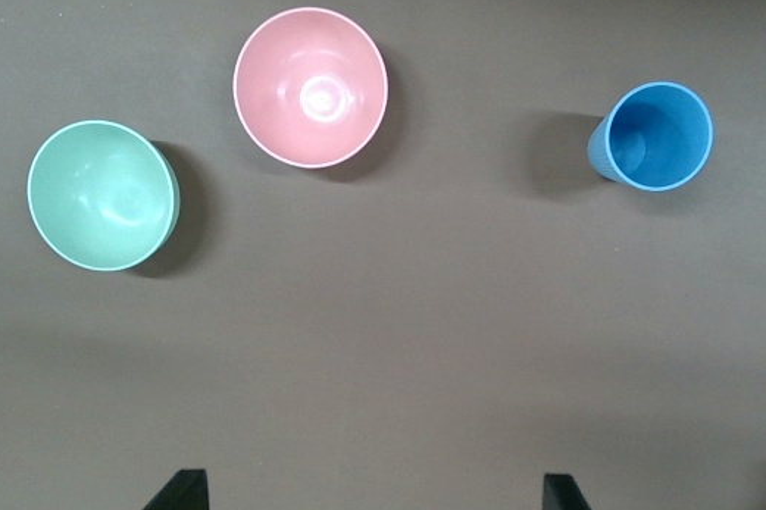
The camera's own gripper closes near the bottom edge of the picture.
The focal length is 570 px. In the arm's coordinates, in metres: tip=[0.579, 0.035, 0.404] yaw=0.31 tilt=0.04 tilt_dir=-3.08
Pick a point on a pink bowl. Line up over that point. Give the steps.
Pink bowl: pixel (312, 81)
Where the gripper would land: (419, 297)
Gap right in the picture ≈ -0.097 m
Gap up in the picture ≈ 0.203 m
Picture right, in the arm's axes = (cos(yaw), sin(yaw)) = (cos(0.31), sin(0.31)) = (0.952, 0.305)
Picture up, in the arm's axes = (-sin(yaw), cos(yaw)) = (-0.305, 0.952)
Move = gap right * picture right + gap up * picture up = -0.097 * (0.952, 0.305) + 0.203 * (-0.305, 0.952) = (-0.154, 0.164) m
Target = tip + move = (0.579, 0.035) + (-0.154, 0.164) = (0.425, 0.199) m
Length of the move = sqrt((-0.154)^2 + 0.164^2) = 0.225 m
Lined up to begin with (within 0.02 m)? 0.225 >= 0.02, so no
